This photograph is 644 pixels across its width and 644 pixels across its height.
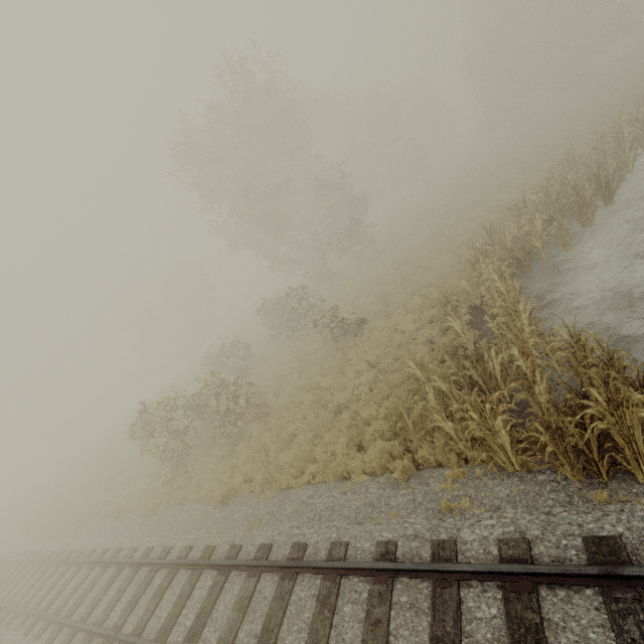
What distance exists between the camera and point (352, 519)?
6688mm

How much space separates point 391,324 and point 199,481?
1012 cm

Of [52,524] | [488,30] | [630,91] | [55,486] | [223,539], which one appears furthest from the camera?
[488,30]

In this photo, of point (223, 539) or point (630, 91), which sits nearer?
point (223, 539)

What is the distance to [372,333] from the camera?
13797 mm

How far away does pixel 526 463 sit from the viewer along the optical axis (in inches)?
217

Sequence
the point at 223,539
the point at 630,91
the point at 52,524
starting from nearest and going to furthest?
the point at 223,539 < the point at 52,524 < the point at 630,91

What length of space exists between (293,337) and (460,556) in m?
17.1

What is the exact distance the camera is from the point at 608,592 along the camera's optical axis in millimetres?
3666

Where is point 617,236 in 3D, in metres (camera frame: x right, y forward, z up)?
(9.67, 10.55, 2.79)

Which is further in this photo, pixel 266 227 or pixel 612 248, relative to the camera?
pixel 266 227

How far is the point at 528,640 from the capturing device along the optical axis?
3.72 meters

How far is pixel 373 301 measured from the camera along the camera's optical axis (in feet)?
57.1

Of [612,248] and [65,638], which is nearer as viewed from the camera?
[65,638]

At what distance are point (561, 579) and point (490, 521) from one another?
114cm

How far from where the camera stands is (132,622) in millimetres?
7789

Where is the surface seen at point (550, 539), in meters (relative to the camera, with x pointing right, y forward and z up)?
(3.14, 4.41, -2.98)
